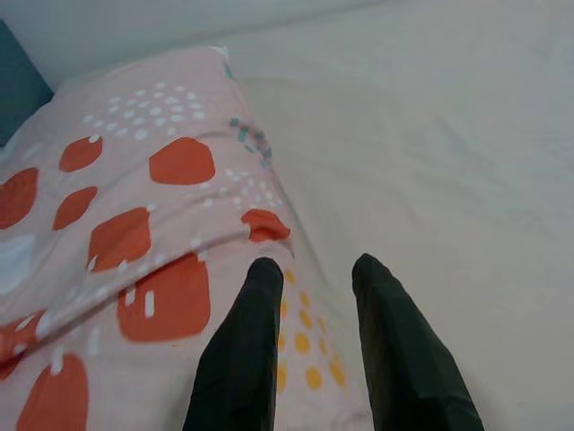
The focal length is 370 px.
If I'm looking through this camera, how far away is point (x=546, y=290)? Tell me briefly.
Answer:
36.6 cm from the camera.
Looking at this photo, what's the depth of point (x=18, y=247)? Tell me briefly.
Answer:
Estimated at 29.0 cm.
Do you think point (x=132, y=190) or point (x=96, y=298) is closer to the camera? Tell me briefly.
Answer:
Point (x=96, y=298), it seems.
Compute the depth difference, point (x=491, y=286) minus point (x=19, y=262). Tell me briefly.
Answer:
About 9.6 cm further away.
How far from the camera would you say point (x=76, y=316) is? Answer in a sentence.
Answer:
It's about 23.6 cm away.
